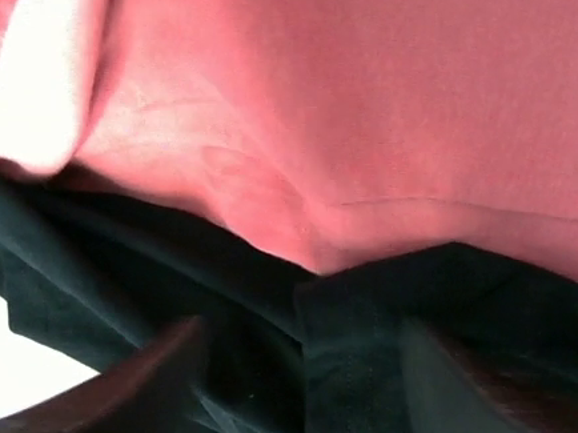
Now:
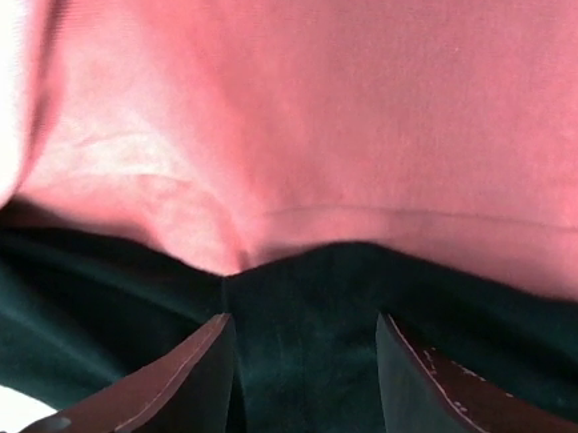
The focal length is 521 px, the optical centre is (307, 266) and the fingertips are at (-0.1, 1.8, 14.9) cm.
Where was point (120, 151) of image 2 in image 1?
[185, 119]
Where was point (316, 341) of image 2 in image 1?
[390, 345]
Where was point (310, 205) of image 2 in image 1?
[398, 197]
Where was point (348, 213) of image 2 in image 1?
[439, 209]
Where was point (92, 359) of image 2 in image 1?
[138, 335]
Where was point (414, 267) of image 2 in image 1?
[532, 276]
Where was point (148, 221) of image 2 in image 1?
[210, 196]
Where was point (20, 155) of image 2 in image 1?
[78, 120]
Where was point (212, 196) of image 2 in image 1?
[284, 177]
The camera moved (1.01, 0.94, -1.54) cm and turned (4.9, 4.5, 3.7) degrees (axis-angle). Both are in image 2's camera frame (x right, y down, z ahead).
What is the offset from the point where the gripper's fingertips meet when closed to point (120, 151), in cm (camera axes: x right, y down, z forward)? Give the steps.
In image 1: (185, 119)
Lens distortion: small
Corrected for the turn = (185, 119) rotated by (-4.9, -4.5, -3.7) degrees = (136, 173)
Disparity in y = 173 - 151 = 22 px
Pixels from centre = 173 - 266 = -93 px
Depth = (focal length * move down - pixels from centre * move ahead) / disparity = (521 * 0.94 - (-93) * (-1.54)) / 22 = (489.74 - 143.22) / 22 = 346.52 / 22 = 15.8 cm
Right of the camera = (x - centre x) * depth / focal length = (120 - 307) * 15.8 / 521 = -5.7 cm
Down from the camera = (y - centre y) * depth / focal length = (151 - 266) * 15.8 / 521 = -3.5 cm
From the fingertips = (right, down, depth) - fingertips = (-5.7, -3.5, 15.8) - (-0.1, 1.8, 14.9) = (-5.6, -5.3, 0.9) cm
Would the fingertips close on that exact spot? no
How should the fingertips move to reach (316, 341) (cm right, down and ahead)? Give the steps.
In image 1: (390, 345)
Lens distortion: small
Corrected for the turn = (390, 345) rotated by (-4.9, -4.5, -3.7) degrees = (356, 386)
Disparity in y = 386 - 341 = 45 px
Pixels from centre = 386 - 266 = 120 px
Depth = (focal length * move down - pixels from centre * move ahead) / disparity = (521 * 0.94 - 120 * (-1.54)) / 45 = (489.74 - (-184.8)) / 45 = 674.54 / 45 = 15.0 cm
Right of the camera = (x - centre x) * depth / focal length = (316 - 307) * 15.0 / 521 = 0.3 cm
Down from the camera = (y - centre y) * depth / focal length = (341 - 266) * 15.0 / 521 = 2.2 cm
From the fingertips = (right, down, depth) - fingertips = (0.3, 2.2, 15.0) - (-0.1, 1.8, 14.9) = (0.4, 0.4, 0.1) cm
Would the fingertips close on that exact spot? yes
